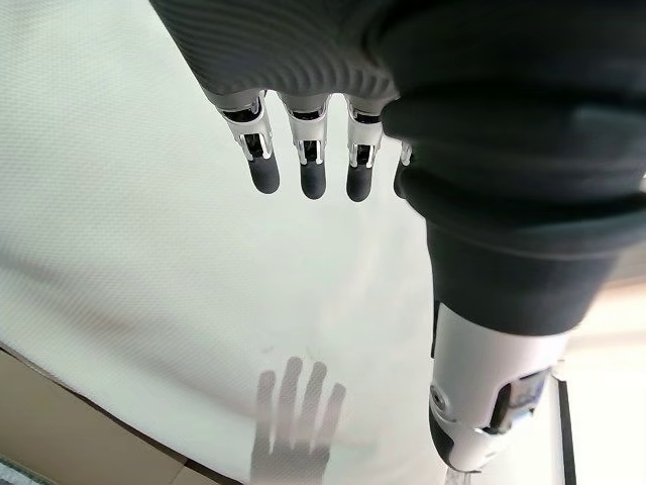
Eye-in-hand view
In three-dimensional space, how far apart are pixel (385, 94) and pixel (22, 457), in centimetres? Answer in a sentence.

In the real scene, pixel (385, 94) and pixel (22, 457) are separated by 40 centimetres, point to point.

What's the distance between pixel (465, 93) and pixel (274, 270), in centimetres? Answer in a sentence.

Taking depth into account, pixel (465, 93) and pixel (274, 270) are 24 centimetres apart.

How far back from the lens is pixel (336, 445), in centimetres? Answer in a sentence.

Pixel (336, 445) lies at roughly 29 centimetres from the camera.

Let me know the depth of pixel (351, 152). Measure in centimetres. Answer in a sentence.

Pixel (351, 152) appears at a camera distance of 15 centimetres.

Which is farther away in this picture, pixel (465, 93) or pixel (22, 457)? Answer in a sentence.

Comparing pixel (465, 93) with pixel (22, 457), the object at greater depth is pixel (22, 457).

